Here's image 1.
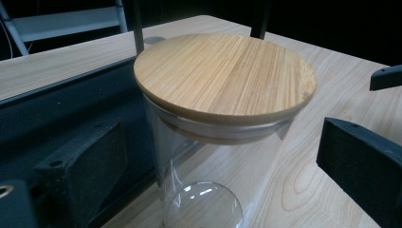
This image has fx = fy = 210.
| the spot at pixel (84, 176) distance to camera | 6.4 cm |
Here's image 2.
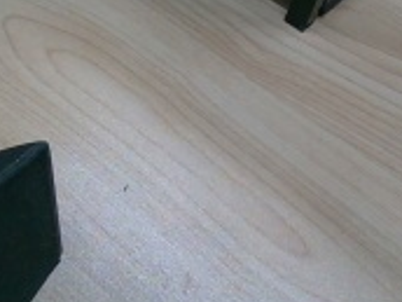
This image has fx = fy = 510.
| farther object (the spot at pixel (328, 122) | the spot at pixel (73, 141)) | the spot at pixel (328, 122) |
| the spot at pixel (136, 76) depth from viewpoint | 17.1 cm |
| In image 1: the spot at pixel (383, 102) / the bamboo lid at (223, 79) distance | 33.7 cm |
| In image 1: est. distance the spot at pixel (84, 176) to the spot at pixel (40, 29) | 183.7 cm |
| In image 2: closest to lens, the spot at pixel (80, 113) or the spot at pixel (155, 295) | the spot at pixel (155, 295) |
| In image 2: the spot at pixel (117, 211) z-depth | 13.6 cm |
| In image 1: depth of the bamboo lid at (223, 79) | 7.0 cm |
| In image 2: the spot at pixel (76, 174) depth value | 14.1 cm |
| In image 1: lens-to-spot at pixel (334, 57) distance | 41.5 cm |
